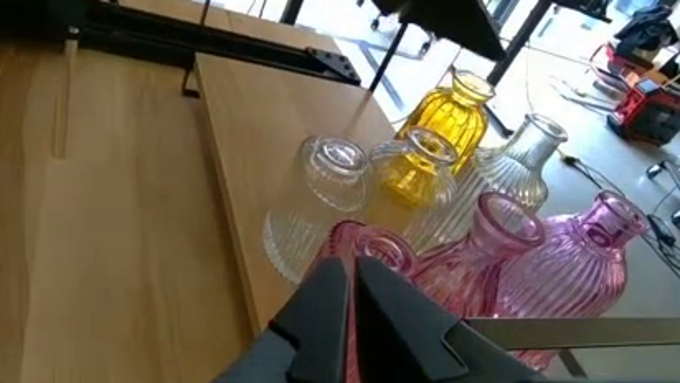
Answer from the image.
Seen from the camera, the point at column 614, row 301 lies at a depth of 30.6 centimeters.
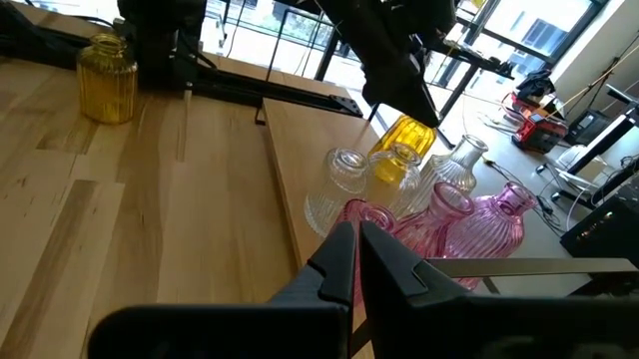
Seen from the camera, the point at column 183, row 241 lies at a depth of 31.9 centimeters.
